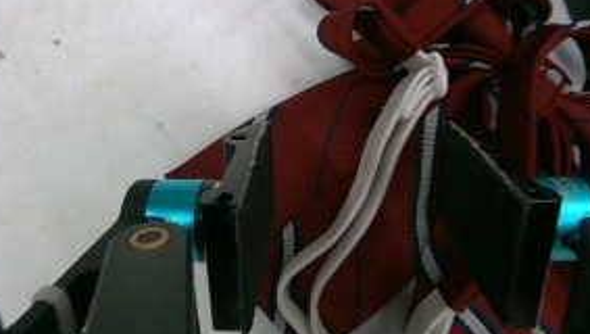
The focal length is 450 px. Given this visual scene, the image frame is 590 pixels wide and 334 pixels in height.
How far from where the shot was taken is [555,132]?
111 mm

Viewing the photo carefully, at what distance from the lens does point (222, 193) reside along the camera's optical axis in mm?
76

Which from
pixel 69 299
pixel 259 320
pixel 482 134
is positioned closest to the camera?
pixel 69 299

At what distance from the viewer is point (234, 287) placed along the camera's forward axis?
0.250 feet

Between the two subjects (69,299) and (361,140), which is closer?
(69,299)

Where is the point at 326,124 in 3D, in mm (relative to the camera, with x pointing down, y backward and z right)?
(-12, -122, 9)

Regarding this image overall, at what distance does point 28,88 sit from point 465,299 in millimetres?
135

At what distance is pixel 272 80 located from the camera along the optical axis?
132 millimetres

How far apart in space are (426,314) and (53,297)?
3.19 inches

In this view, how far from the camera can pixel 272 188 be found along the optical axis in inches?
4.79

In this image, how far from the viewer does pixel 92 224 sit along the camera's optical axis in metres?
0.130

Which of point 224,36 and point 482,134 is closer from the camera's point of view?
point 482,134

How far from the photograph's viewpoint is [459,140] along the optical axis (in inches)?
3.68

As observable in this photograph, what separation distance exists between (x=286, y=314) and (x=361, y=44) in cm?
7.0

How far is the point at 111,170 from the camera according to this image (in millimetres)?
132

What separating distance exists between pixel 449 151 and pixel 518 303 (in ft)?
0.148

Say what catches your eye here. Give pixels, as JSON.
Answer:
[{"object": "white elastic cord", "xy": [386, 151]}]

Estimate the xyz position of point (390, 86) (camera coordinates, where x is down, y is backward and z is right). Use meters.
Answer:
(-0.022, -0.121, 0.026)
